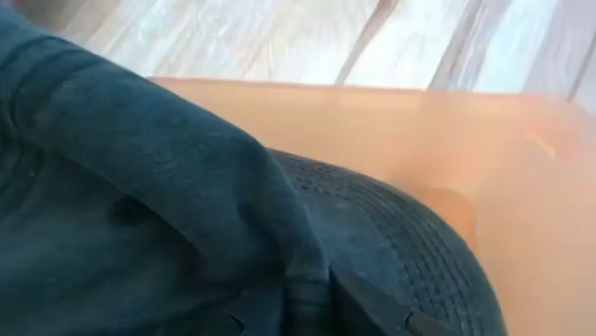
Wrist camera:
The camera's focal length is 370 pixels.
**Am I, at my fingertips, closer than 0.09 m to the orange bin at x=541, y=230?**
Nope.

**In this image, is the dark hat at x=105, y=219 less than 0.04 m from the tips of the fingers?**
Nope.

